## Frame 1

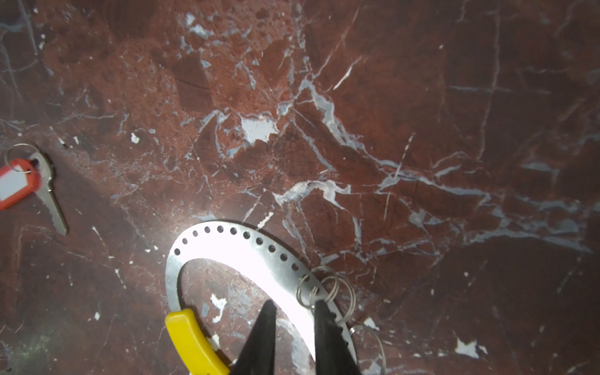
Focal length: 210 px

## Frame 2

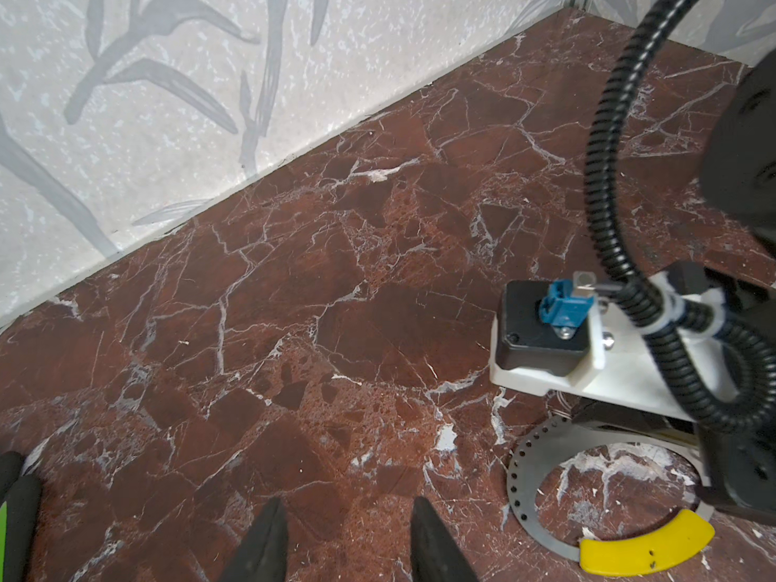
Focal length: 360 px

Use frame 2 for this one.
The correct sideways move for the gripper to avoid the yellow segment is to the left.
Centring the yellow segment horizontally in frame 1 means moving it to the right.
